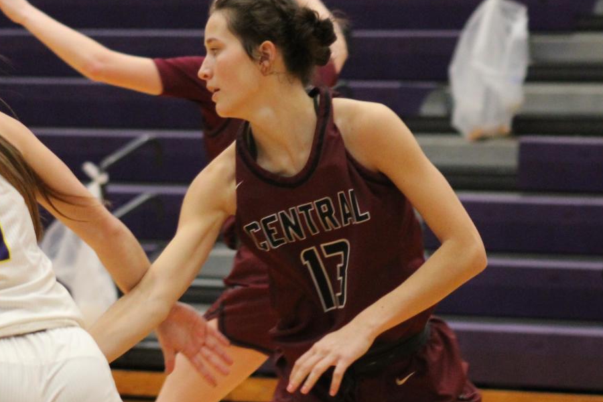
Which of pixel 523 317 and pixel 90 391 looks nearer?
pixel 90 391

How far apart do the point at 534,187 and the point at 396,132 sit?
486 inches

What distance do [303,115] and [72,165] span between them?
13.6 metres

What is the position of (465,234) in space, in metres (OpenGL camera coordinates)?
(0.29, -0.06, -5.73)

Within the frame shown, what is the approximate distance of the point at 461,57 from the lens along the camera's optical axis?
18374 millimetres

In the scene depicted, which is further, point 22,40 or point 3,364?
point 22,40

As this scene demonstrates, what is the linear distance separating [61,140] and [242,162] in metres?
13.6

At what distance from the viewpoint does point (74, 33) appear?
8.21 metres

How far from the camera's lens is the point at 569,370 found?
15.7m

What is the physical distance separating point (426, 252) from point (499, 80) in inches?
43.3

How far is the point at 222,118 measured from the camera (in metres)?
8.62

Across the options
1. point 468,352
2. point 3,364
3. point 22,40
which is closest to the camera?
point 3,364

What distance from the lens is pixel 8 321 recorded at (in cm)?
513

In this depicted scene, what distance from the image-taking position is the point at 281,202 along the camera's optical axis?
5835 mm

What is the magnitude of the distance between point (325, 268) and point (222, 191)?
251 millimetres

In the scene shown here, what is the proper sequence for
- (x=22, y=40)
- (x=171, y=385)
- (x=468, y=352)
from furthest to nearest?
(x=22, y=40) → (x=468, y=352) → (x=171, y=385)

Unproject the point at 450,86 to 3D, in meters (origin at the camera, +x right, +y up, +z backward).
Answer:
(0.86, 0.66, -18.89)

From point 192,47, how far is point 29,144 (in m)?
14.0

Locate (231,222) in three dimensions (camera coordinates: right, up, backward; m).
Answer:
(-0.16, -0.05, -7.27)

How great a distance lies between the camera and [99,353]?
5286mm

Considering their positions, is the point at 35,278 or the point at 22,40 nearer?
the point at 35,278

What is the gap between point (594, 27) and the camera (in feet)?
64.3

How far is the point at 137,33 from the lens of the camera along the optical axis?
19953mm
